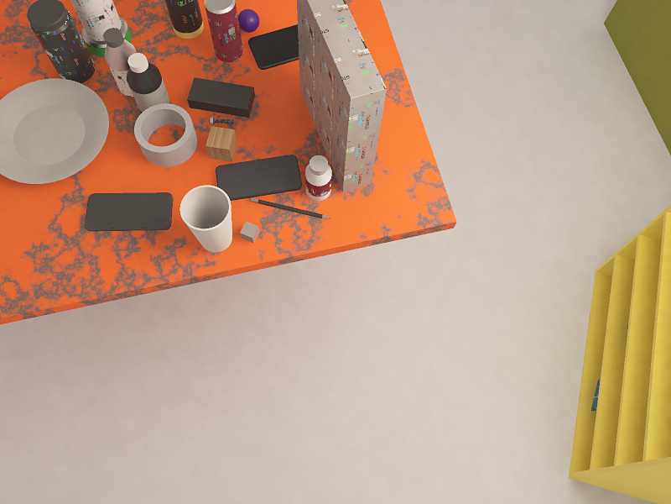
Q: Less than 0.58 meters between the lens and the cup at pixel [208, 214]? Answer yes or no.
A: no
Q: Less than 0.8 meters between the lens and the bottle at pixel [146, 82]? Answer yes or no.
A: no
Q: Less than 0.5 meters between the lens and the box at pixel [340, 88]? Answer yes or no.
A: no
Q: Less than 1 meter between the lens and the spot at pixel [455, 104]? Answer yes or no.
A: no
